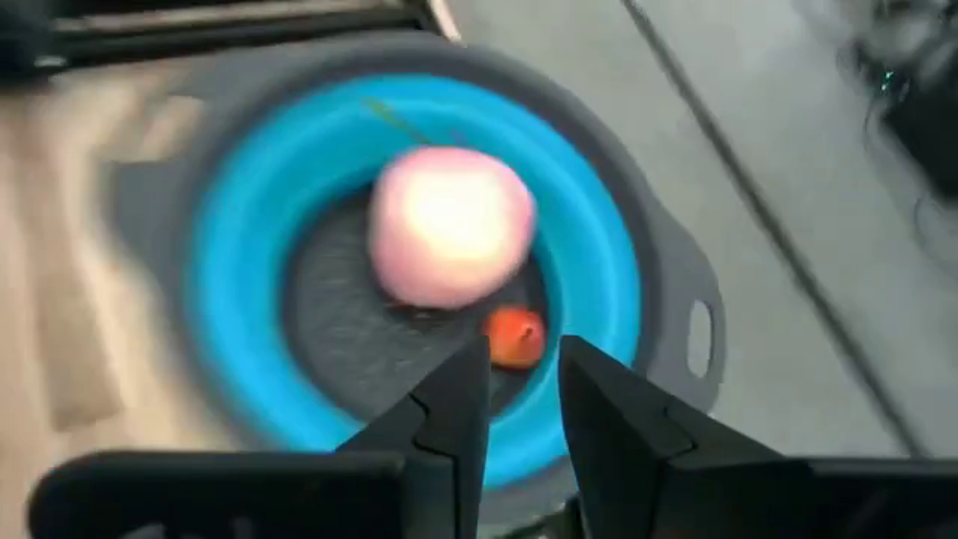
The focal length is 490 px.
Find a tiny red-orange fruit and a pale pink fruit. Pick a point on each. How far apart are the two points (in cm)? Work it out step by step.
Tiny red-orange fruit: pixel (514, 337), depth ≈ 22.8 cm
Pale pink fruit: pixel (448, 225), depth ≈ 20.3 cm
Gap across the image ≈ 5.8 cm
Depth gap = 22.8 - 20.3 = 2.5 cm
Distance = sqrt(gap across the image^2 + depth gap^2) = sqrt(5.8^2 + 2.5^2) = 6.3 cm
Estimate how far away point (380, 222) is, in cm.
21.7
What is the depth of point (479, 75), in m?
0.230
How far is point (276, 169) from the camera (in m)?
0.204
